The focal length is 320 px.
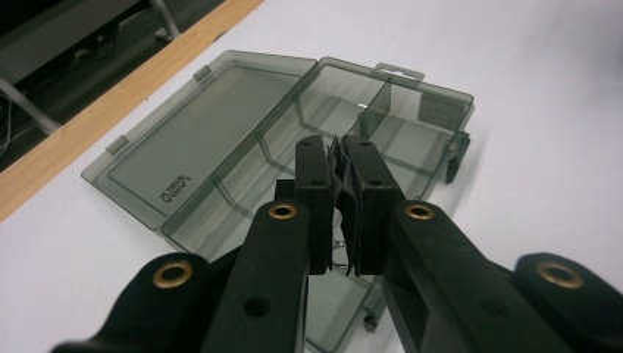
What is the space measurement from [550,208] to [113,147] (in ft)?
1.181

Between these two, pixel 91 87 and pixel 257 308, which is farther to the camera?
pixel 91 87

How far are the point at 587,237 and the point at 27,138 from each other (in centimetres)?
186.5

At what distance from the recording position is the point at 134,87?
15.69 inches

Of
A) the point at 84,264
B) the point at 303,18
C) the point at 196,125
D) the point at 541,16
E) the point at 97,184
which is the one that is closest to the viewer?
the point at 84,264

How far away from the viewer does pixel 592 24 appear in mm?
317

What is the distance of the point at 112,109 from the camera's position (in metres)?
0.378

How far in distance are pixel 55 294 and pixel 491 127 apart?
1.179ft

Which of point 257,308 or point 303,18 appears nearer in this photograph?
point 257,308

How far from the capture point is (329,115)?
294 millimetres

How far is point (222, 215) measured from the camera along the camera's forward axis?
0.245m

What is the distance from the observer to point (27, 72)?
1.300 m

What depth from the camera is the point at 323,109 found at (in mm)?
300

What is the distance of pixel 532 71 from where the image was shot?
292 millimetres

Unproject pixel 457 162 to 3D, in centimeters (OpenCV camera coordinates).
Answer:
(9.9, -1.0, 21.6)

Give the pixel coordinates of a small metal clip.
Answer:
[338,246]

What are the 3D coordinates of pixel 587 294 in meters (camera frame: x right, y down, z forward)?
(0.049, 0.021, 0.056)

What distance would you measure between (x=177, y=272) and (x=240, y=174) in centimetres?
19.0
